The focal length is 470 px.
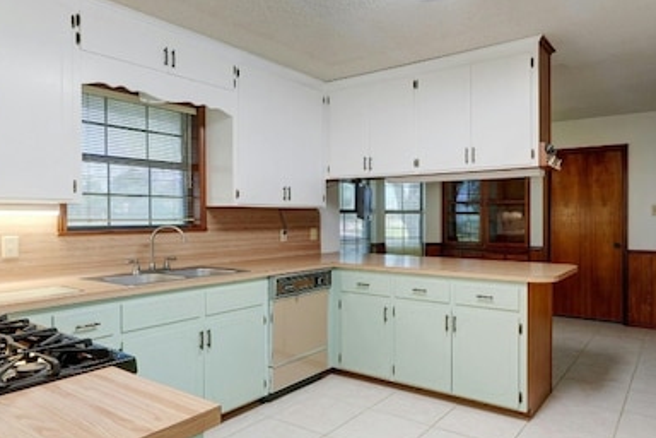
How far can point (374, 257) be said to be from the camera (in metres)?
4.02

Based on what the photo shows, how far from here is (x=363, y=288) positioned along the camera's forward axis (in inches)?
134

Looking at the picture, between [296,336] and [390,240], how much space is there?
2759mm

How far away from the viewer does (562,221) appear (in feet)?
17.4

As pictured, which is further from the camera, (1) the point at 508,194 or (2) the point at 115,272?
(1) the point at 508,194

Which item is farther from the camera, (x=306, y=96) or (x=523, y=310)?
(x=306, y=96)

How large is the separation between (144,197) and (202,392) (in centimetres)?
134

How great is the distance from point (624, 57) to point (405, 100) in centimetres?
156

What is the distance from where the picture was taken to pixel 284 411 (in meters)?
2.93

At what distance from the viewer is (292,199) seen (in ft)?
12.3

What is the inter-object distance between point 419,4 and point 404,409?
2.36 metres

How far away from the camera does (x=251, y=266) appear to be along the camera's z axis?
11.3 feet

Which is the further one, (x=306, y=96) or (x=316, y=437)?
(x=306, y=96)

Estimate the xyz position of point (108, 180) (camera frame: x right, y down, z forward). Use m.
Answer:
(-1.35, -0.23, 3.06)

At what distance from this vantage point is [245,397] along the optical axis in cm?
290

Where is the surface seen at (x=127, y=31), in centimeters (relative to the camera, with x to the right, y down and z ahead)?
(-110, -104, 274)

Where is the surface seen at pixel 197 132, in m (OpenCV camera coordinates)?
(-0.92, -0.61, 3.46)

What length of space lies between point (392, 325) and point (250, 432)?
44.7 inches

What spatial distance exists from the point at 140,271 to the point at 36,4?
1.50m

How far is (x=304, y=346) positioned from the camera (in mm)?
3292

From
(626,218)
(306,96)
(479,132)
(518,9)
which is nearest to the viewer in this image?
(518,9)

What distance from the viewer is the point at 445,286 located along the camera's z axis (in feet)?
9.86

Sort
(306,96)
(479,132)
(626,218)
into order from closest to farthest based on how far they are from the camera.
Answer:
(479,132) < (306,96) < (626,218)
